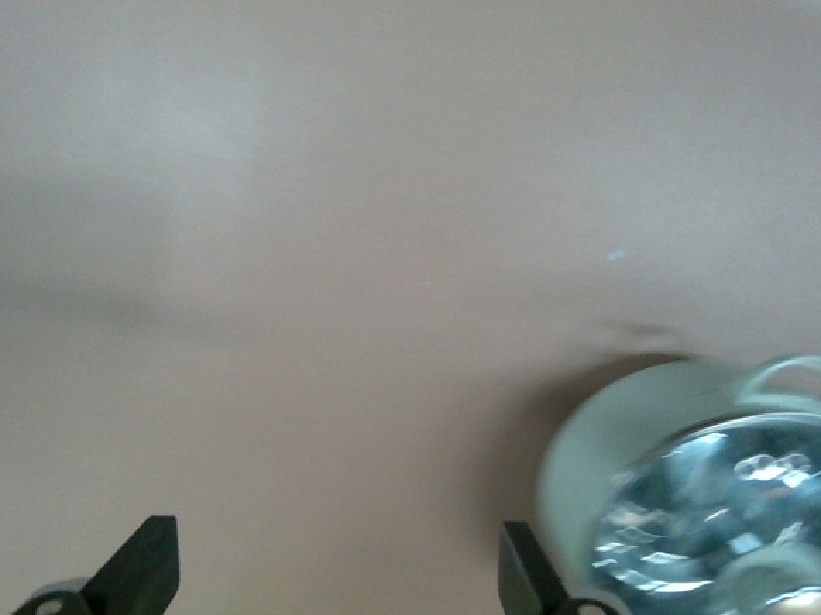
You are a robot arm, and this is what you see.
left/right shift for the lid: 25.4 cm right
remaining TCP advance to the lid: 22.3 cm
